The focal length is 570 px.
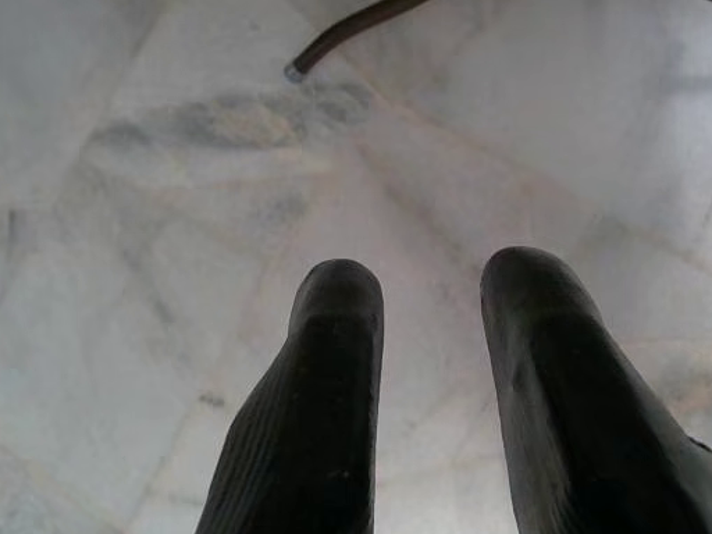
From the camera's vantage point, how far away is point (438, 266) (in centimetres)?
67.3

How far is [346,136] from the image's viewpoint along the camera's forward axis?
71.2 centimetres

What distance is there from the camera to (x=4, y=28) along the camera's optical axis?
2.876 feet

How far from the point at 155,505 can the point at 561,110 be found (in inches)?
26.94

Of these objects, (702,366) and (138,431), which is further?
(138,431)

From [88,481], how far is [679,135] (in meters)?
0.827

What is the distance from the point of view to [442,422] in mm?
661

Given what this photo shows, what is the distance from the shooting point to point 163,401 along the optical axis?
2.436 feet

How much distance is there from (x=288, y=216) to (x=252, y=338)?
0.156 meters

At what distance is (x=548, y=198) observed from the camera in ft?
2.140

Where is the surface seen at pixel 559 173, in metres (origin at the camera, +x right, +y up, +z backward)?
(0.234, 0.108, -0.652)

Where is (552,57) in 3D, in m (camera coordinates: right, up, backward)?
(0.231, 0.246, -0.663)

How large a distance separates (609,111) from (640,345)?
0.267m

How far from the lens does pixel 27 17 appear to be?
86.9cm

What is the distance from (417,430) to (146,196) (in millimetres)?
455

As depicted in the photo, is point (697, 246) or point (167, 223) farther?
point (167, 223)

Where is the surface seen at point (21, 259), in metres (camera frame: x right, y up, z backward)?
(-0.451, 0.011, -0.817)

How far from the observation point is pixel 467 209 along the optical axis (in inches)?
26.40

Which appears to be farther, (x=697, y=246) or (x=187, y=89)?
(x=187, y=89)

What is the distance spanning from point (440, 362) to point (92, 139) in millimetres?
555

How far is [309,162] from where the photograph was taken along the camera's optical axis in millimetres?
720
